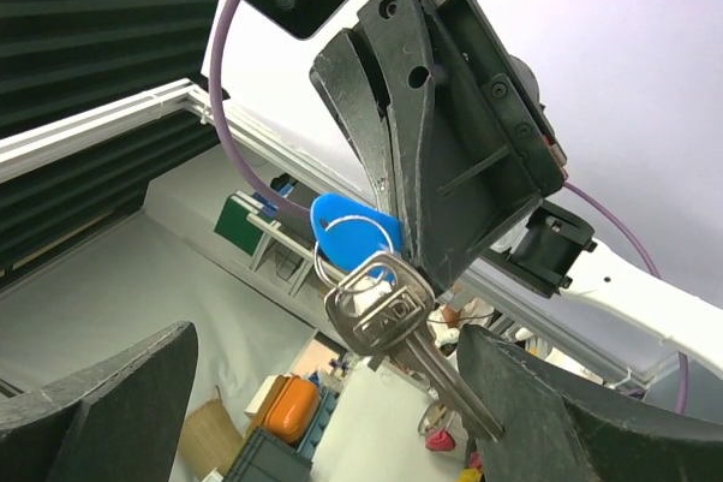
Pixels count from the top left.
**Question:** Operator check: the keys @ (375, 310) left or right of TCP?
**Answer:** right

